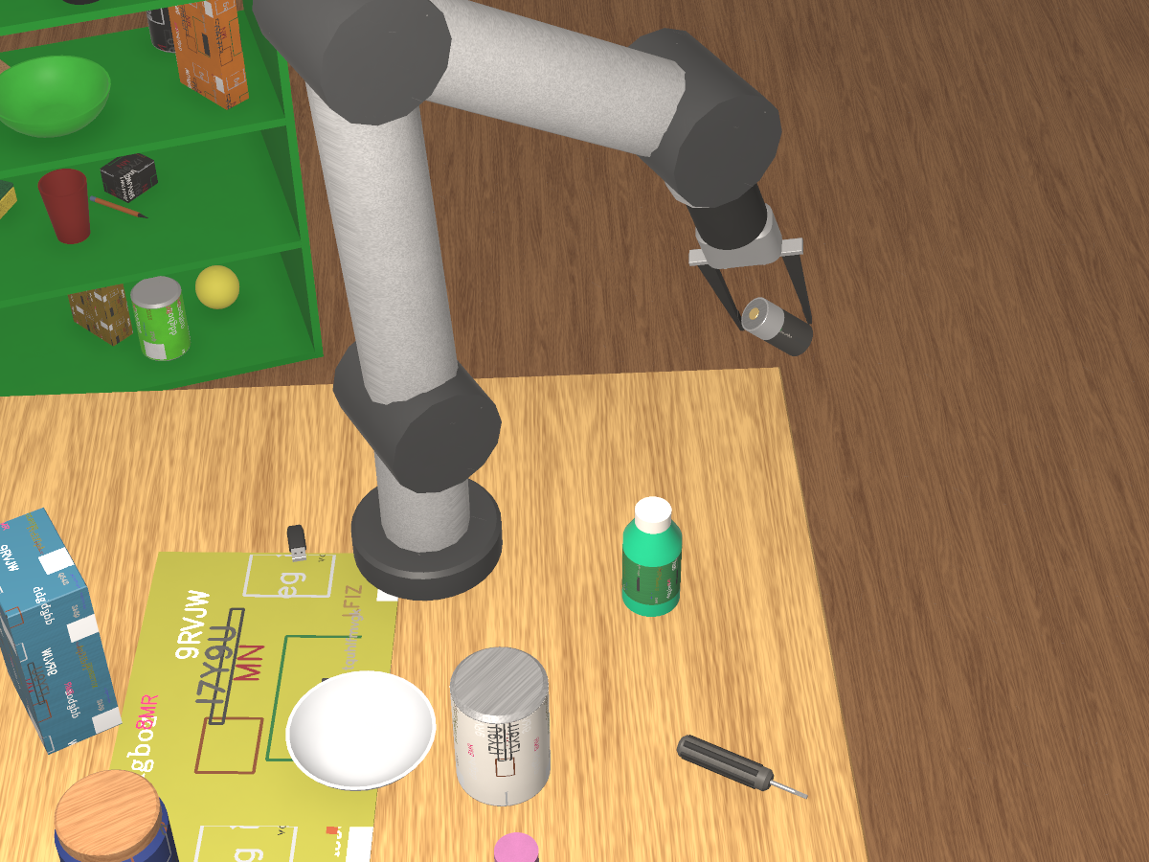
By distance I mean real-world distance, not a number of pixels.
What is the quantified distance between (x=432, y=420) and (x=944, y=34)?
2.349 metres

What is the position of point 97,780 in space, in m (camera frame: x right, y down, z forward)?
(-0.331, 0.242, 1.414)

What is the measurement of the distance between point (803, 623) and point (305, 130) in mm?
2013

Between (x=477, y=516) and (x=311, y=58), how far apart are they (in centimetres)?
52.4

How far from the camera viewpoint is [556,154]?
3.437 m

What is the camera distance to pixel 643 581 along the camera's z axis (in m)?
1.690

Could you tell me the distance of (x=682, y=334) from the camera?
309.9 centimetres

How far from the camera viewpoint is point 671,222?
129.91 inches

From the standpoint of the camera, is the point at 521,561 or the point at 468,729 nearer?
the point at 468,729

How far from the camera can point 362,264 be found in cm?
150.6

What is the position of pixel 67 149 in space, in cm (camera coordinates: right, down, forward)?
(-67.5, -37.4, 271.8)

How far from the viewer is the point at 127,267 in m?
2.871

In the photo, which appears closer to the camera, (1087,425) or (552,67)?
(552,67)

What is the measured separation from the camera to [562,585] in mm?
1745

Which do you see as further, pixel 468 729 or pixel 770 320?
pixel 770 320

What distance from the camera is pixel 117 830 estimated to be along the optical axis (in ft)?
4.538

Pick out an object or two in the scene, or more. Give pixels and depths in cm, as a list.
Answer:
- bottle (651, 559): 167.0 cm
- can (501, 725): 150.5 cm

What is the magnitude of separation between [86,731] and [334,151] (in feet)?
1.706
